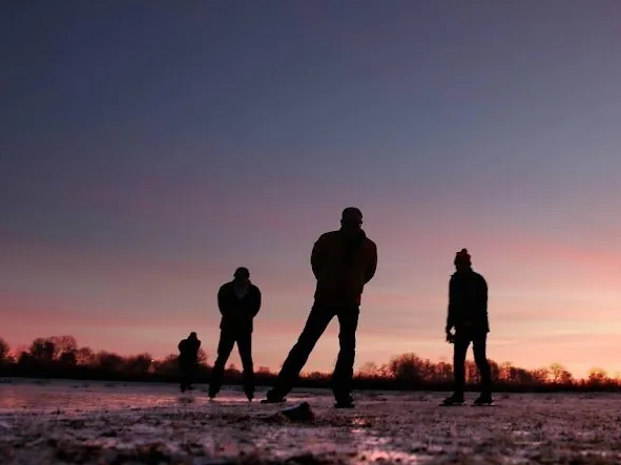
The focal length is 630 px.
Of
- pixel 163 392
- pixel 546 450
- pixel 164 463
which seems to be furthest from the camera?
pixel 163 392

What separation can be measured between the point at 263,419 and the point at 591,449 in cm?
289

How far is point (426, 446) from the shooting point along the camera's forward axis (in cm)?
383

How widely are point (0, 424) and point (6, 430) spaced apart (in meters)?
0.51

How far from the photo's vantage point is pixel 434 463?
304 cm

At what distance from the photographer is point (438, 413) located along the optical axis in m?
7.78

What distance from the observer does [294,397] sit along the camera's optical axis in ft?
42.8

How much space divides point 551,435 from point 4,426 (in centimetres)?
396

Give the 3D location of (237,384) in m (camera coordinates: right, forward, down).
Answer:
(-2.94, 26.69, 6.40)

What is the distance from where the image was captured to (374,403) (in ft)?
35.5

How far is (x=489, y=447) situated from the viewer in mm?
3778

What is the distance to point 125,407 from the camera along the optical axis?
7.59 metres

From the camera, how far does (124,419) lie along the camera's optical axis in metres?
5.62

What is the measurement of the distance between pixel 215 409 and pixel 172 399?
147 inches

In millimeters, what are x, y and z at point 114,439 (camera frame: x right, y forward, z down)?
(-1170, 3949, 1258)

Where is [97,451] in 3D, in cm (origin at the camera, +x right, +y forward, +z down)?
(-106, 329, 111)

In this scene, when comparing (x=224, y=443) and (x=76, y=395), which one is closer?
(x=224, y=443)

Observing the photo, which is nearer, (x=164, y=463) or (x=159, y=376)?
(x=164, y=463)

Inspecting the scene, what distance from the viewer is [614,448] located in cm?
376

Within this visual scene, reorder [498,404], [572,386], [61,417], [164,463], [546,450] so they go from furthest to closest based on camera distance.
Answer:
[572,386], [498,404], [61,417], [546,450], [164,463]

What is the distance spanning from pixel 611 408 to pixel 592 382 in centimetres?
1946

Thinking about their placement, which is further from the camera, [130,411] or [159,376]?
[159,376]

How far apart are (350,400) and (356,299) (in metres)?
1.39
